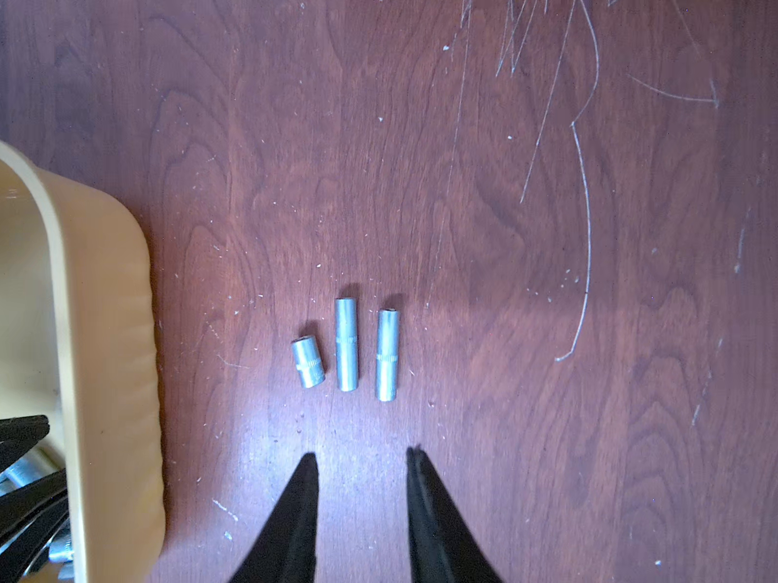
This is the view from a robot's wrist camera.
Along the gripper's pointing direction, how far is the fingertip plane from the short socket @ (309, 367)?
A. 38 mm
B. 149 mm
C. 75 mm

C. 75 mm

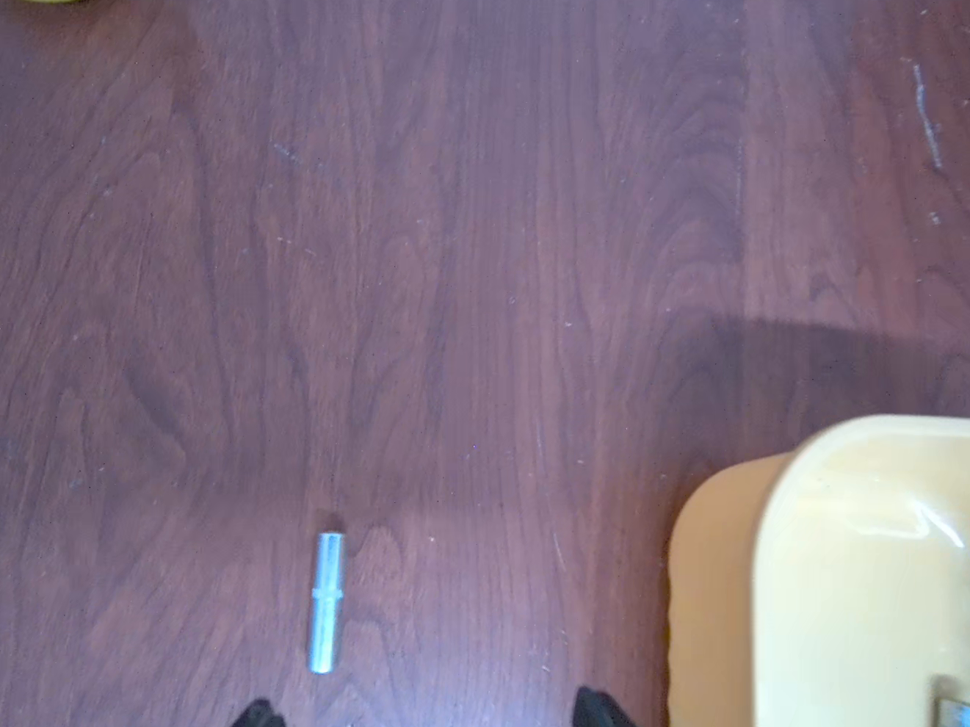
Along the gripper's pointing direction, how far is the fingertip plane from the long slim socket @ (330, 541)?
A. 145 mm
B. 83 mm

B. 83 mm

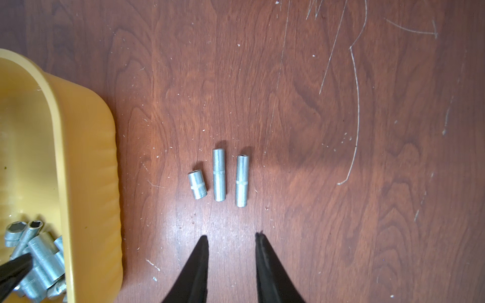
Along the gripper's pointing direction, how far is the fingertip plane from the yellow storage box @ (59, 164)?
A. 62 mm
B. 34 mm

B. 34 mm

